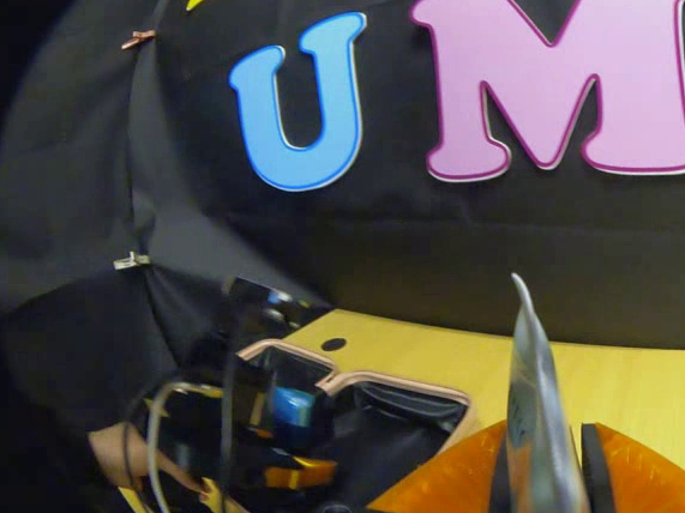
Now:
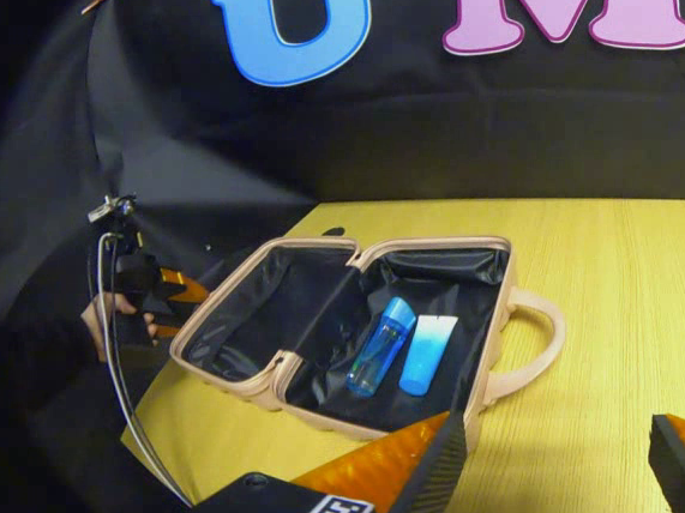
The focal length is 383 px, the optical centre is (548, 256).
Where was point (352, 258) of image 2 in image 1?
[324, 379]
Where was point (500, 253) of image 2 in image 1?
[463, 408]
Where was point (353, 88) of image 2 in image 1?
[350, 205]
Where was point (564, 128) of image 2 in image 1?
[563, 268]
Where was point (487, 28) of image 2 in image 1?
[470, 150]
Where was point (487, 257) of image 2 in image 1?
[451, 409]
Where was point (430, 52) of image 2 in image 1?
[418, 172]
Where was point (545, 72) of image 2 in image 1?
[536, 206]
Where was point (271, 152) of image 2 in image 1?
[284, 253]
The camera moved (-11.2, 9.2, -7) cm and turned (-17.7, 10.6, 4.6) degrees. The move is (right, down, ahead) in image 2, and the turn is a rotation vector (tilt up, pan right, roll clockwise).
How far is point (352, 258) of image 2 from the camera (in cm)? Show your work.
In image 1: (324, 379)
Lens distortion: too large to triangulate
Estimated depth: about 50.1 cm
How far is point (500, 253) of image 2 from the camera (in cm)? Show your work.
In image 1: (463, 408)
Lens distortion: too large to triangulate
Estimated depth: about 51.9 cm
